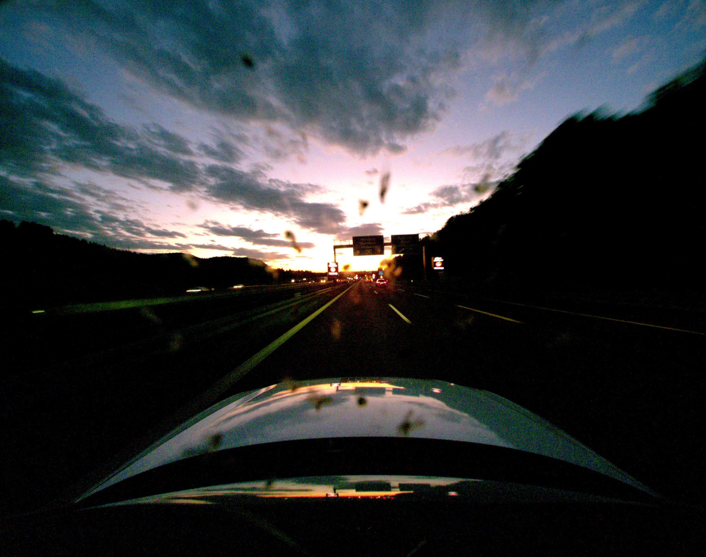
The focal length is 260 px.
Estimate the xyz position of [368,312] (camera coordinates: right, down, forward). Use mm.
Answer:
(470, 1600, 12009)

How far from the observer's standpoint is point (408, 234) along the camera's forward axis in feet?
153

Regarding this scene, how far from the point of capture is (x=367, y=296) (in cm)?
2312

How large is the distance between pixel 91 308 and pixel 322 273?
2787 centimetres

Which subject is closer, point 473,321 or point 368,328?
point 368,328

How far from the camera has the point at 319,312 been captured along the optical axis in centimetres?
1225

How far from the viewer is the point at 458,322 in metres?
9.03

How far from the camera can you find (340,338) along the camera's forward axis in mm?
6847

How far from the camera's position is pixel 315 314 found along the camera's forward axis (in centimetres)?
1149

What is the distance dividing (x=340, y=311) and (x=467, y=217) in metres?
36.2

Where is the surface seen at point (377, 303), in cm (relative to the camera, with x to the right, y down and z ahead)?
(119, 162, 1607)

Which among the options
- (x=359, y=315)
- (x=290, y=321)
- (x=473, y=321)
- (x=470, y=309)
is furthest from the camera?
(x=470, y=309)

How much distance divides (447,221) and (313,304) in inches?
1765

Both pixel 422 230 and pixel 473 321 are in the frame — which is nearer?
pixel 473 321

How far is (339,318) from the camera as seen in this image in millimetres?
10287

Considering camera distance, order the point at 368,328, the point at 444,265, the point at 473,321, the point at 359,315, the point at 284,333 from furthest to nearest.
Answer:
the point at 444,265, the point at 359,315, the point at 473,321, the point at 368,328, the point at 284,333

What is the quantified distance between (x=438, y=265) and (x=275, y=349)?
1571 inches

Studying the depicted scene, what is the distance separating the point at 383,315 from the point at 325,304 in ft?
20.1

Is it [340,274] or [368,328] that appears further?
[340,274]

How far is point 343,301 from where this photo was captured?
18432 millimetres

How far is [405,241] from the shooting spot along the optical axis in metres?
46.5

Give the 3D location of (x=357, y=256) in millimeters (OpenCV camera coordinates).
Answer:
(-45, -3619, 46694)

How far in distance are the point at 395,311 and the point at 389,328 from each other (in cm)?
417
